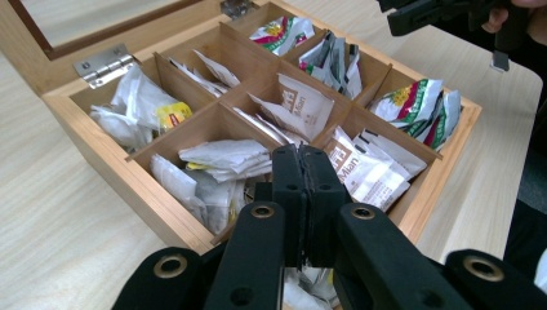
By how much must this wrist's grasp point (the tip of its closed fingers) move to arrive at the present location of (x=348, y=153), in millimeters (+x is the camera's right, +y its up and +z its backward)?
(44, 9, -87)

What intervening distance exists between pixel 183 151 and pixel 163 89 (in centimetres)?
7.7

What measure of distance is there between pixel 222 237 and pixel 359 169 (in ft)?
0.36

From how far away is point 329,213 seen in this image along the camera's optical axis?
0.08m

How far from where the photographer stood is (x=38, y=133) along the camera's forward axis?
0.812 ft

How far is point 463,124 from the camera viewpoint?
0.688ft

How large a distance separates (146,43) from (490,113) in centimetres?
38.9

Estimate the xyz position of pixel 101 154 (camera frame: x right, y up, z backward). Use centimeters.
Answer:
(-9.8, 0.0, -15.8)

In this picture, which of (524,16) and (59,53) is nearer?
(59,53)

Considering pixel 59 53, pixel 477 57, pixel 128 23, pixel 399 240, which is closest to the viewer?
pixel 399 240

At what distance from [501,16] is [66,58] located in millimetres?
360

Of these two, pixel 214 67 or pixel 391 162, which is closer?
pixel 391 162

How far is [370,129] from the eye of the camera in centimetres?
20.6

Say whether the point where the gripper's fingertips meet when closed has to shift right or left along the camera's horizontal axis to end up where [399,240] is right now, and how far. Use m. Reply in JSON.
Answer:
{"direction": "right", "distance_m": 0.019}

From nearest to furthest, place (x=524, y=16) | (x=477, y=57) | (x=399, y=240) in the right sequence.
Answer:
(x=399, y=240), (x=524, y=16), (x=477, y=57)

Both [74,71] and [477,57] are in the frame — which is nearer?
[74,71]

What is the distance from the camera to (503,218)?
0.25 m

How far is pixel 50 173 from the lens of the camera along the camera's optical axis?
227 mm

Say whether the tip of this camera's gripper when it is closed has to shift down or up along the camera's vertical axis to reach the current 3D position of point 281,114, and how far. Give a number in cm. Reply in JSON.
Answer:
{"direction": "up", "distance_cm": 3.8}

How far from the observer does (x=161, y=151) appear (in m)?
0.17

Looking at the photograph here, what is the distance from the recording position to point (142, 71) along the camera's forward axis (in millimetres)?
211

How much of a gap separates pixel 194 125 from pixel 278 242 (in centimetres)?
14.2

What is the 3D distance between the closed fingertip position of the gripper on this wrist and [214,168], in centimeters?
6.9

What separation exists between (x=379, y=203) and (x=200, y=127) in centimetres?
13.8

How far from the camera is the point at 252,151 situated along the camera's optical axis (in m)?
0.17

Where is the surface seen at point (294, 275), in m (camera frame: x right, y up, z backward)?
(0.011, -0.062, -0.144)

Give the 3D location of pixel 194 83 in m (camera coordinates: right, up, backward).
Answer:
(-0.057, 0.052, -0.201)
